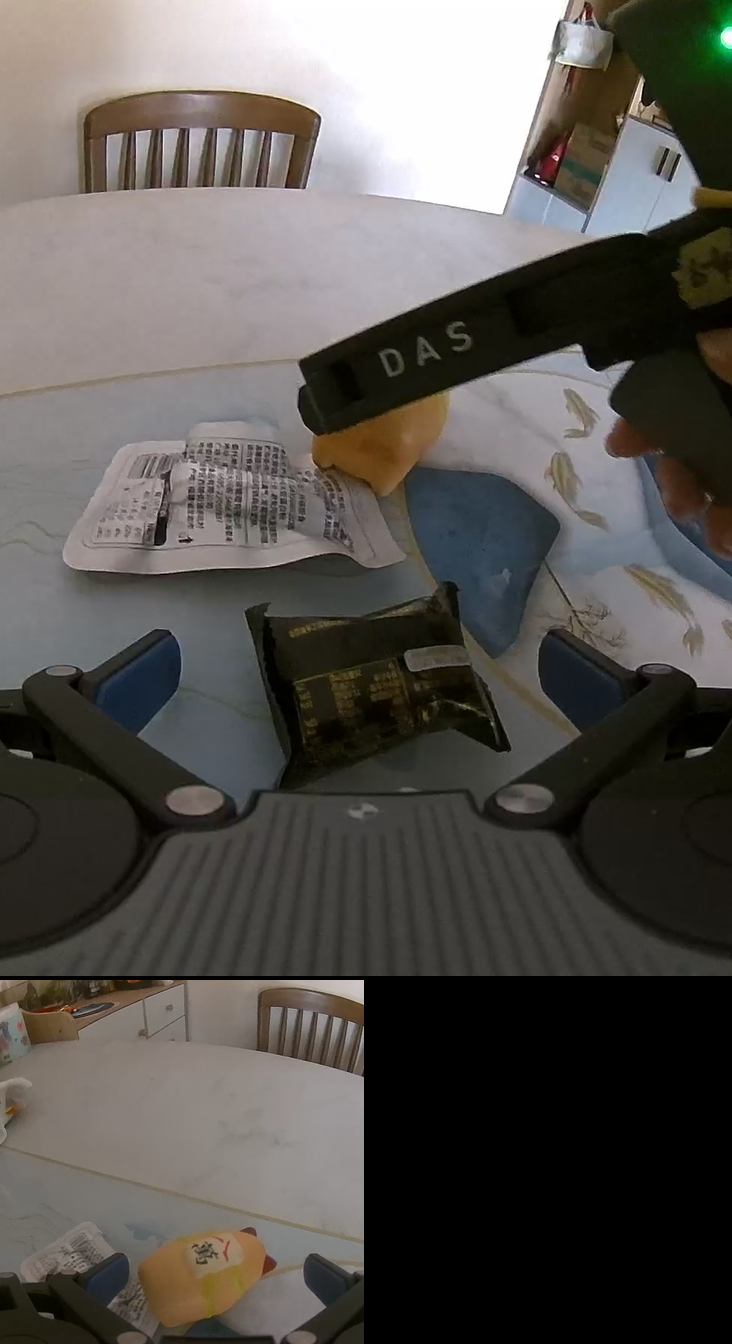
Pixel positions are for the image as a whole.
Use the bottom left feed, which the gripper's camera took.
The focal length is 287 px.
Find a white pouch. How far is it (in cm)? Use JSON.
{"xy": [70, 1254], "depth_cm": 17.4}
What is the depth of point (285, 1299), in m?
0.17
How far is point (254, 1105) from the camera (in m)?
0.31
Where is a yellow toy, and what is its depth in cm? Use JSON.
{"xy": [205, 1281], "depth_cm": 13.7}
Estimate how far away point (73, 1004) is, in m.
0.68
